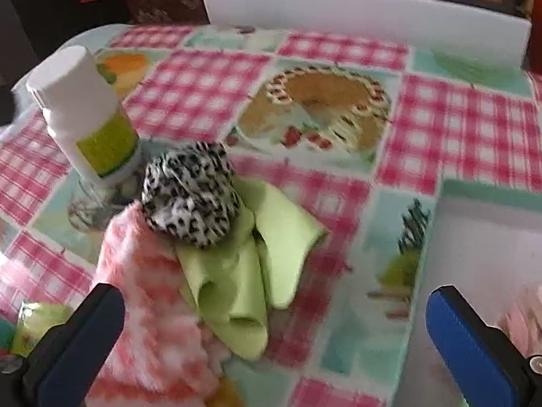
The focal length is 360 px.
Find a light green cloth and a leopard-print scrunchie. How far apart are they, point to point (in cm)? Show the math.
Light green cloth: pixel (248, 282), depth ≈ 16.6 cm
Leopard-print scrunchie: pixel (189, 201), depth ≈ 18.3 cm
Difference in the image plane ≈ 4.8 cm
Depth difference = 18.3 - 16.6 = 1.7 cm
Total distance = √(difference in the image plane² + depth difference²) = √(4.8² + 1.7²) = 5.1 cm
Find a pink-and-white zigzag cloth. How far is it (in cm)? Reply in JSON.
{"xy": [153, 354], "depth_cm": 14.0}
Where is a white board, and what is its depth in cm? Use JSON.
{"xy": [361, 18], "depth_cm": 36.8}
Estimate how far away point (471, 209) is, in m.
0.187
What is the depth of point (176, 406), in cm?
14.2
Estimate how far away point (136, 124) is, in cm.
31.1
